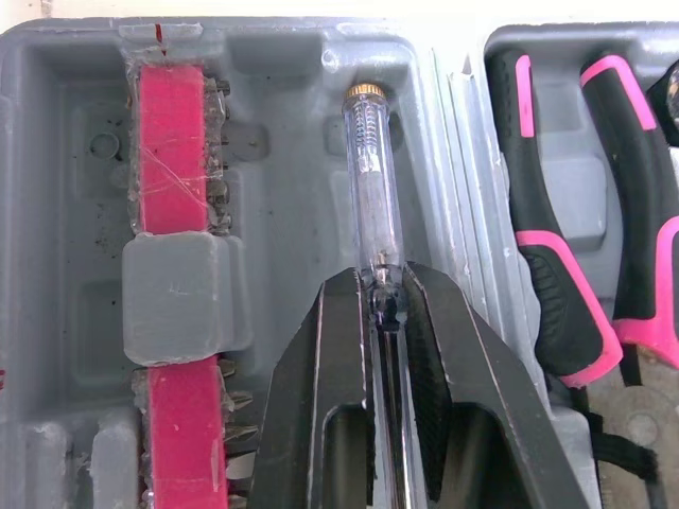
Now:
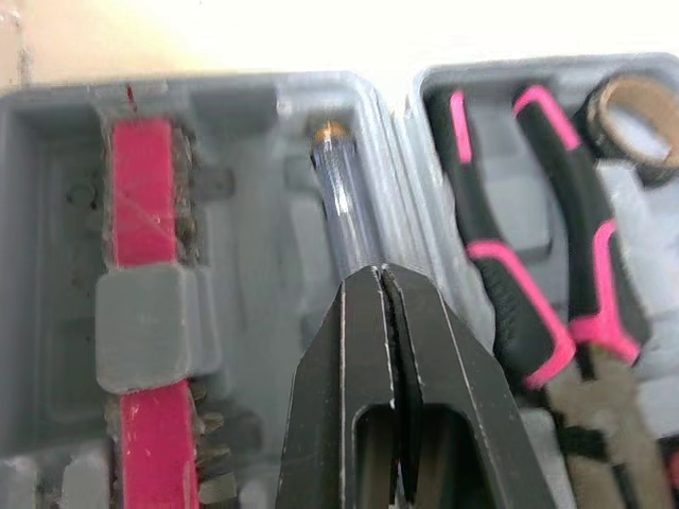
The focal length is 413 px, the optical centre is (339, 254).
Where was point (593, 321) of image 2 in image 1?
[643, 325]
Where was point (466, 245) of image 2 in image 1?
[516, 231]
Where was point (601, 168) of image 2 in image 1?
[673, 154]
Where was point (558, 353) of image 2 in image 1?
[604, 355]
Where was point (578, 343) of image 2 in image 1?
[624, 346]
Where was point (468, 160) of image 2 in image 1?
[529, 136]
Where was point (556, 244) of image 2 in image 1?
[610, 234]
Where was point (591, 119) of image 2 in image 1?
[672, 95]
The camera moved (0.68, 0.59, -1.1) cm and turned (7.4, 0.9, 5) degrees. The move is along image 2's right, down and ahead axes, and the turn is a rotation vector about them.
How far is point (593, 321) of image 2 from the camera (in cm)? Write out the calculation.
In image 1: (643, 325)
Lens distortion: too large to triangulate
Depth by eye ≈ 11.0 cm
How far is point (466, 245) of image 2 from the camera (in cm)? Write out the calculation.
In image 1: (516, 231)
Lens distortion: small
Corrected for the turn = (516, 231) rotated by (-7.4, -0.9, -5) degrees = (508, 269)
Shift in x = 508 - 466 = 42 px
Pixels from centre = 508 - 339 = 169 px
Depth = (focal length * move right - pixels from centre * move ahead) / shift = (413 * 0.68 - 169 * (-1.1)) / 42 = (280.84 - (-185.9)) / 42 = 466.74 / 42 = 11.1 cm
